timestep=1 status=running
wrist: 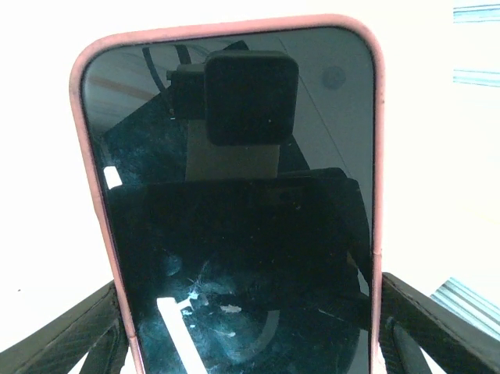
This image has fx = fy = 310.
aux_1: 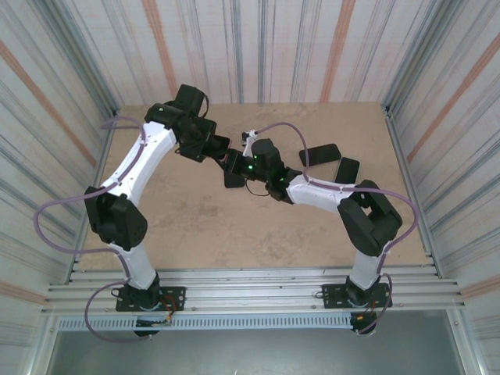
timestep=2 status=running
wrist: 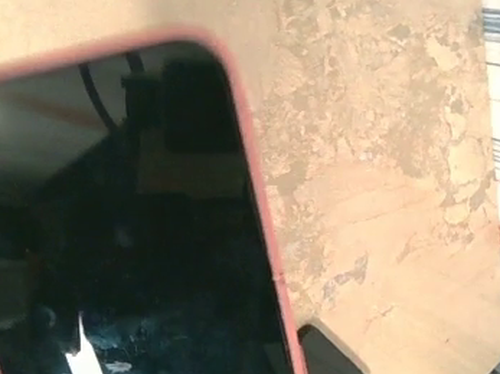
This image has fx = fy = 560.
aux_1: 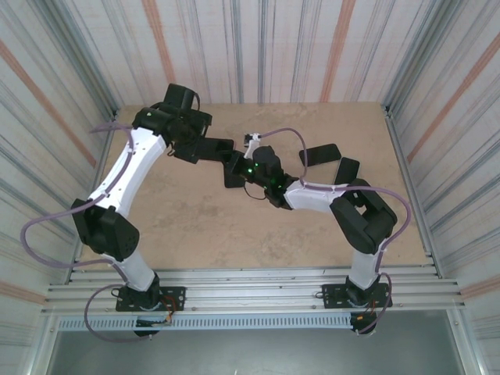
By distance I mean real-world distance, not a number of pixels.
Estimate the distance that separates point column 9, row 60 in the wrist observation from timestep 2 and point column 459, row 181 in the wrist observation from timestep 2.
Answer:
The actual distance between point column 9, row 60 in the wrist observation from timestep 2 and point column 459, row 181 in the wrist observation from timestep 2 is close to 0.438 m.
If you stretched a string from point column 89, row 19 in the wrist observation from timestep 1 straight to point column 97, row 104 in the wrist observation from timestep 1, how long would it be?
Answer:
distance from point column 89, row 19 in the wrist observation from timestep 1 to point column 97, row 104 in the wrist observation from timestep 1 is roughly 0.192 m
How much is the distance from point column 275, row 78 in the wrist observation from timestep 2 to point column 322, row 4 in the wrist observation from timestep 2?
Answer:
The real-world distance between point column 275, row 78 in the wrist observation from timestep 2 and point column 322, row 4 in the wrist observation from timestep 2 is approximately 0.058 m.
